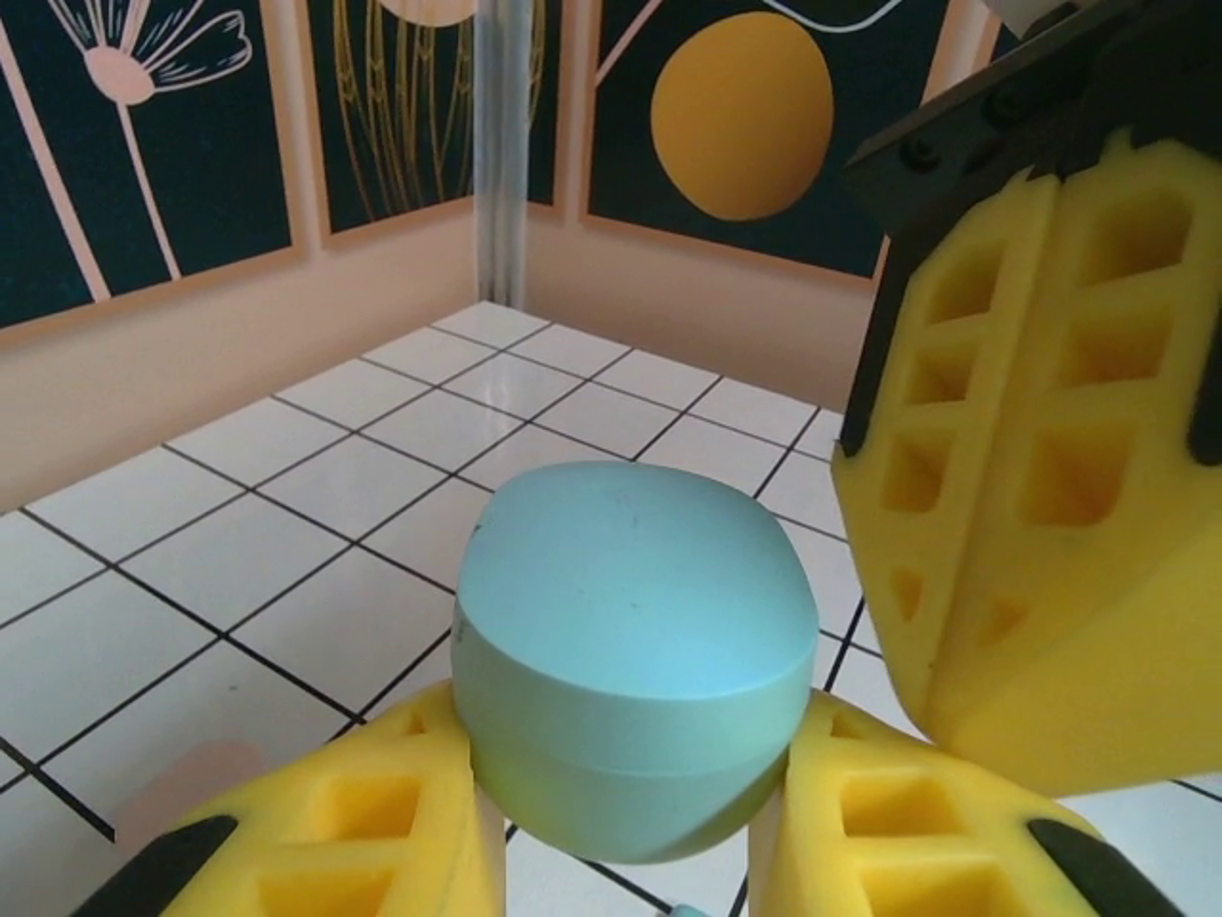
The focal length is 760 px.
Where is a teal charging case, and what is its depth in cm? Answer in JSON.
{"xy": [638, 619], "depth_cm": 7.2}
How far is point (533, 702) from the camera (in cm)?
6.9
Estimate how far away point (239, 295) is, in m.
0.603
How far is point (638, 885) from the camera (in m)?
0.321
